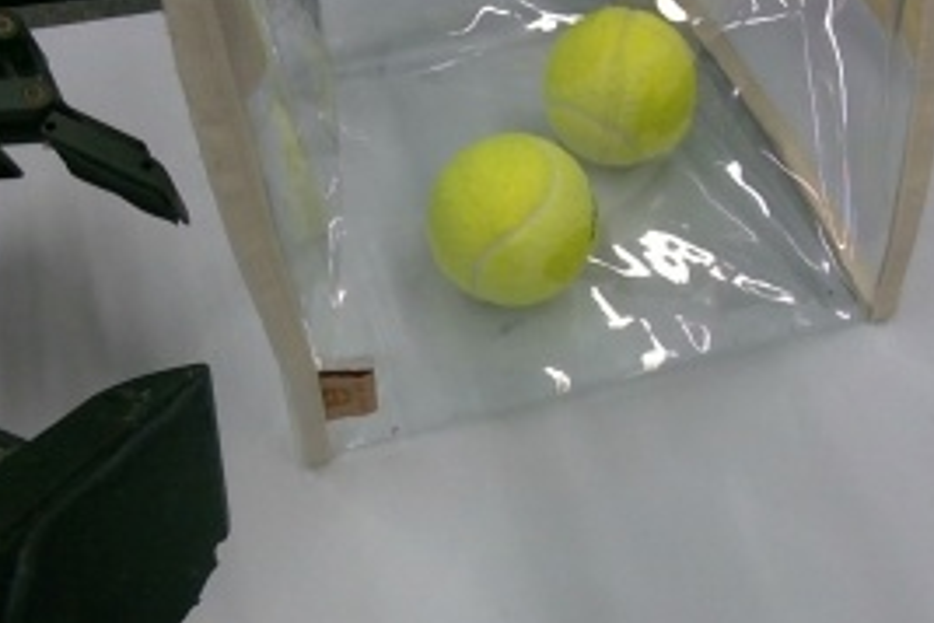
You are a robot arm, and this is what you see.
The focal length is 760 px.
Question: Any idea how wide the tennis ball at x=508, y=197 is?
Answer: About 6.2 centimeters.

